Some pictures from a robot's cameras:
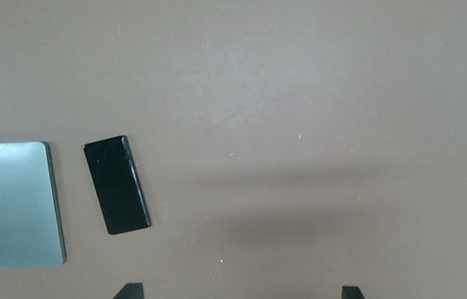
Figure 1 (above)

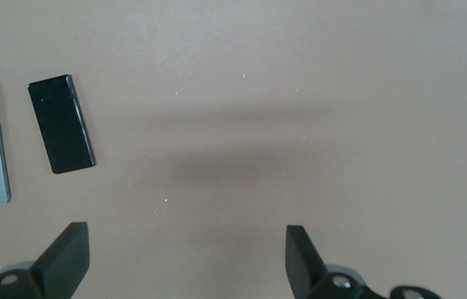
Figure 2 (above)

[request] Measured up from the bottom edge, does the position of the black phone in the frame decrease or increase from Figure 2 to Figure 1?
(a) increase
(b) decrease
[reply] b
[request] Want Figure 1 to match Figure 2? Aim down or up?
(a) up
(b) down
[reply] b
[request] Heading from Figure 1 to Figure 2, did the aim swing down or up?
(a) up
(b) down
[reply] b
